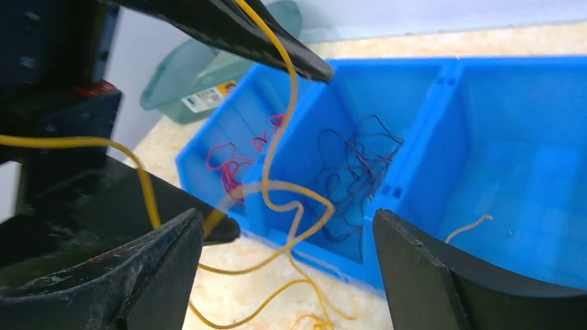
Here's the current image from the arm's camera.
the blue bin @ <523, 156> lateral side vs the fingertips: Right
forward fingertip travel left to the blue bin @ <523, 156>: 169 mm
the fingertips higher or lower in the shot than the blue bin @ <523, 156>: Lower
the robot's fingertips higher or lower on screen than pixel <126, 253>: Higher
